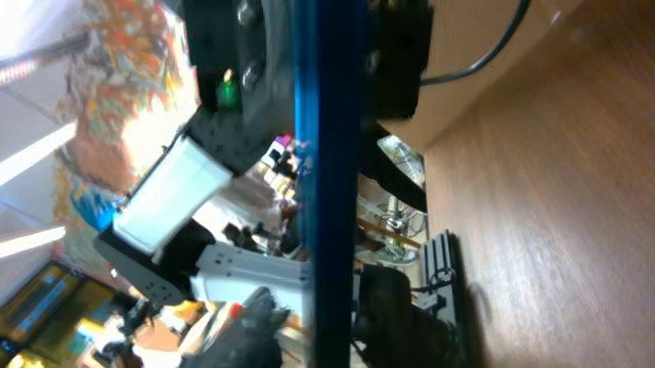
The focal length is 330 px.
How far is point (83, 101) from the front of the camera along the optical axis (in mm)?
2781

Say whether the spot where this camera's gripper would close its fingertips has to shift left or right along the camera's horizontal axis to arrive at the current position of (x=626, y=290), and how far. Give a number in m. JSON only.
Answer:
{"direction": "right", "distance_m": 0.284}

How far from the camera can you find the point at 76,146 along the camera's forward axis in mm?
3028

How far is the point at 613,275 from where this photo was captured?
12.79 inches

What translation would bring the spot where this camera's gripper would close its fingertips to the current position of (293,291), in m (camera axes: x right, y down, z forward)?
(-0.035, 0.088, 0.281)

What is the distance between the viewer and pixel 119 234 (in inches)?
13.81

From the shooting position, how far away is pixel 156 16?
2369mm

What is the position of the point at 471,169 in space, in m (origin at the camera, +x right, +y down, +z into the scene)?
(0.280, -0.027, 0.633)

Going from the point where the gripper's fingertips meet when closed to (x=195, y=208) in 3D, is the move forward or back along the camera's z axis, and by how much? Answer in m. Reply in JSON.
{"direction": "forward", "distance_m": 0.220}

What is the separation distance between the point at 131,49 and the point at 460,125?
265.6 centimetres

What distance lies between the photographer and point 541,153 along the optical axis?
19.52 inches

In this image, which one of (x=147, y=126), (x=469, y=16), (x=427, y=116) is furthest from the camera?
(x=147, y=126)

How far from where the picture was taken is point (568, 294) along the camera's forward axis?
13.82 inches

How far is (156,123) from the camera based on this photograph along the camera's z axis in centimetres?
282.5

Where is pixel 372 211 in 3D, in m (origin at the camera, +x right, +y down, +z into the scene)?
(0.377, 0.222, 2.653)

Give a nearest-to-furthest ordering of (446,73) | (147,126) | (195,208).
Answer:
(195,208) → (446,73) → (147,126)

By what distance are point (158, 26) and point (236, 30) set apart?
2777 millimetres

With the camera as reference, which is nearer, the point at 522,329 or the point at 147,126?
the point at 522,329

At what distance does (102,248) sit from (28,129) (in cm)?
327.6

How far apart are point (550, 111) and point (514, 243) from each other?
0.236 m

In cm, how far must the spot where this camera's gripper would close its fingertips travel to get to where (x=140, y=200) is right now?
28.9

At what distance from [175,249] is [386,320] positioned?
0.357 m

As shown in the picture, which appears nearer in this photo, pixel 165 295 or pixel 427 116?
pixel 165 295

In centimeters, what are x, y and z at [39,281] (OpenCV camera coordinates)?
(-314.2, 108.4, 362.1)

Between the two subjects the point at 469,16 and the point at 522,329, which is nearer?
the point at 522,329

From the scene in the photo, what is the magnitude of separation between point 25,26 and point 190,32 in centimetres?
303.9

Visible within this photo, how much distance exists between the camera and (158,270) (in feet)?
1.176
